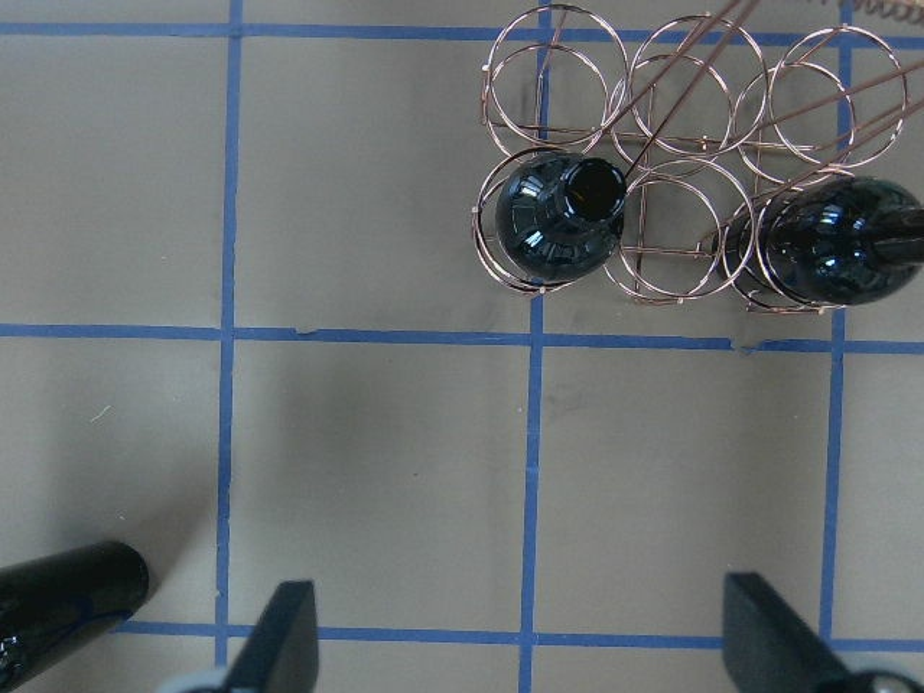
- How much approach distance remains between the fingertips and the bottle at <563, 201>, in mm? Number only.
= 124
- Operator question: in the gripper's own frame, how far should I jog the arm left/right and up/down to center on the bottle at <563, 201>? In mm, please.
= right: 28, up: 107
